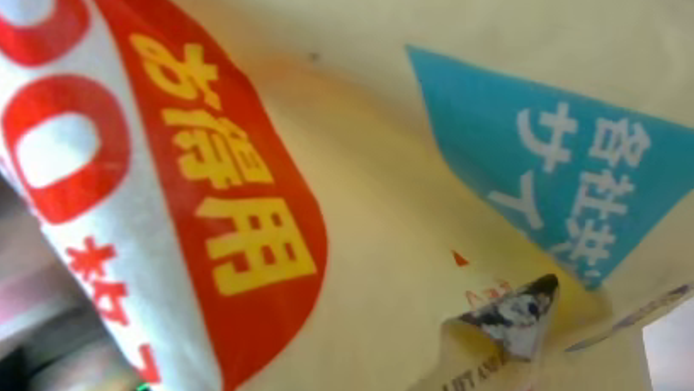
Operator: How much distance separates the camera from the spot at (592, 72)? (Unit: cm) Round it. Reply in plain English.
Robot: Approximately 10 centimeters.
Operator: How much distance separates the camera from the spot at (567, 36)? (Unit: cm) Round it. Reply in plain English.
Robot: About 10 centimeters.
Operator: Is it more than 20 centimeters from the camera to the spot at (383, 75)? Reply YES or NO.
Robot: NO
